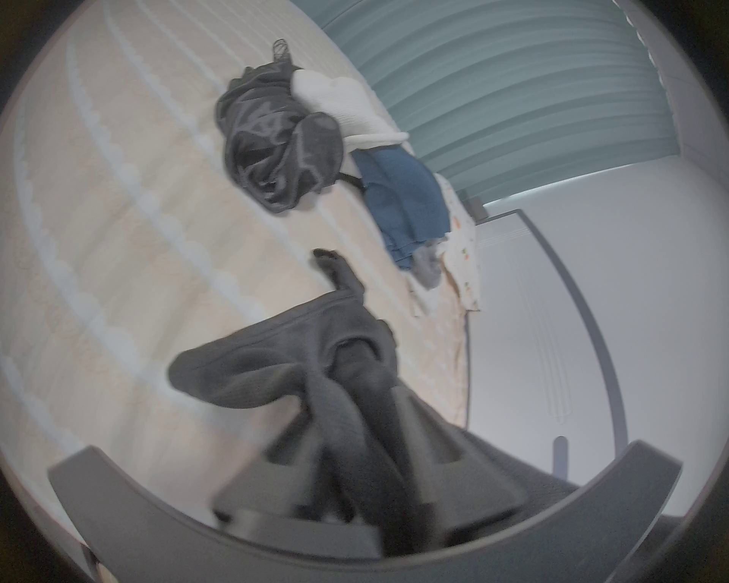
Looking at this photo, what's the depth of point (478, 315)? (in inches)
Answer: around 26.3 in
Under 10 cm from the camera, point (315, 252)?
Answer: no
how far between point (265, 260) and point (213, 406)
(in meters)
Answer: around 0.119 m
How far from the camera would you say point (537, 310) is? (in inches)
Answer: around 20.7 in
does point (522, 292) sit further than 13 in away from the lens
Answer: yes
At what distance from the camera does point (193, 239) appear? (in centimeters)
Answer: around 11.2 cm
